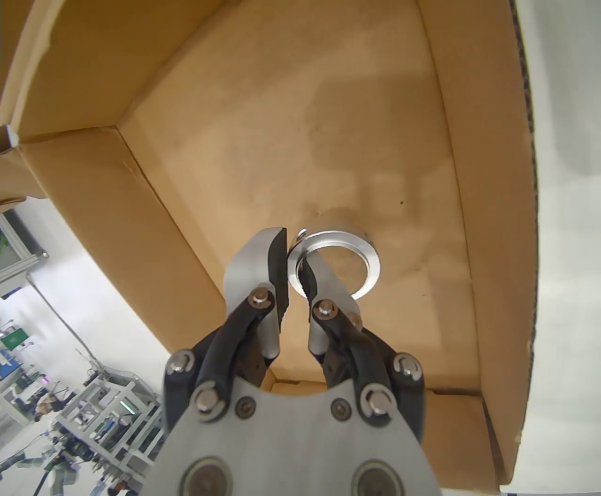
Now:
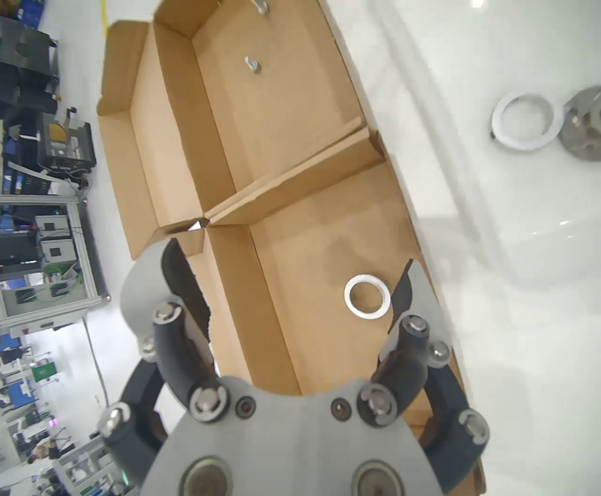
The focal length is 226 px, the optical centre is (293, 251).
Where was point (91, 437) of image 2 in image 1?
[85, 384]
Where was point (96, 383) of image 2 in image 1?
[71, 337]
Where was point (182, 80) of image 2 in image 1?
out of view
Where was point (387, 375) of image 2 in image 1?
on the gripper
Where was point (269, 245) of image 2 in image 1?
[160, 162]
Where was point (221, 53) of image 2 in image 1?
out of view
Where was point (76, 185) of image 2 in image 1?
out of view
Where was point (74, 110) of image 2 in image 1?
out of view
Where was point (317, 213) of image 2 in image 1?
[231, 74]
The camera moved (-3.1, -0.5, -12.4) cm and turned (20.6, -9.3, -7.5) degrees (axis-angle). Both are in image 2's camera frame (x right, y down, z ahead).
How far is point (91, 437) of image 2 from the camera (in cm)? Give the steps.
Same point in image 1: (85, 384)
Lens distortion: too large to triangulate
Depth ~ 295.9 cm
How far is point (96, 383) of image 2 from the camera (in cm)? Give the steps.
Same point in image 1: (71, 337)
Lens distortion: too large to triangulate
Depth ~ 304.7 cm
